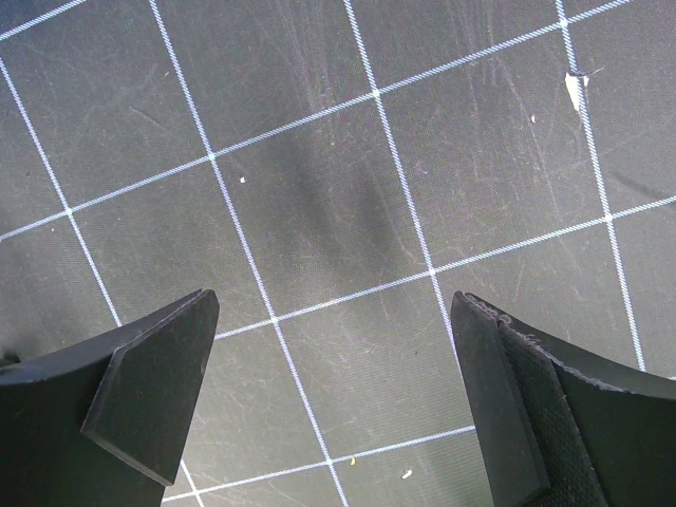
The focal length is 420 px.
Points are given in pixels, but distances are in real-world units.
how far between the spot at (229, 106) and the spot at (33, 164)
13.6 cm

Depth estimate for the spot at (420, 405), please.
27.0 cm

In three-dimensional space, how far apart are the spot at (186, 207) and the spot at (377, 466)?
21.4 cm

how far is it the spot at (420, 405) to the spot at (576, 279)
12.4 cm

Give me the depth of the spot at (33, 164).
26.1 cm

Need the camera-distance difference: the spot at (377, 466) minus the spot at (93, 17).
4.3 cm

